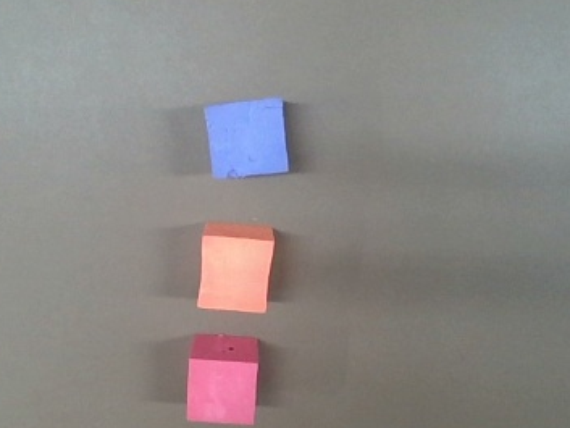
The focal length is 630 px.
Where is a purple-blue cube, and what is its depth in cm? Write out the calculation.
Pixel: (246, 131)
Edge pixels: (209, 142), (285, 134)
Span in the image = √((285 − 209)² + (142 − 134)²) = 76 px
True span ≈ 6.1 cm
Distance from the camera = focal length × true span / span in the image = 630 × 6.1 / 76 = 50.6 cm
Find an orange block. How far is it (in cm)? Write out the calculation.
Pixel: (236, 249)
Edge pixels: (202, 264), (268, 269)
Span in the image = √((268 − 202)² + (269 − 264)²) = 66 px
True span ≈ 5.5 cm
Distance from the camera = focal length × true span / span in the image = 630 × 5.5 / 66 = 52.5 cm
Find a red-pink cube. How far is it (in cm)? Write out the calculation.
Pixel: (225, 362)
Edge pixels: (220, 421), (225, 336)
Span in the image = √((225 − 220)² + (421 − 336)²) = 85 px
True span ≈ 7.7 cm
Distance from the camera = focal length × true span / span in the image = 630 × 7.7 / 85 = 57.1 cm
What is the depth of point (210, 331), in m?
0.598
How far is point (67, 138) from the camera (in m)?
0.560
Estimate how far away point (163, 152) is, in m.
0.562
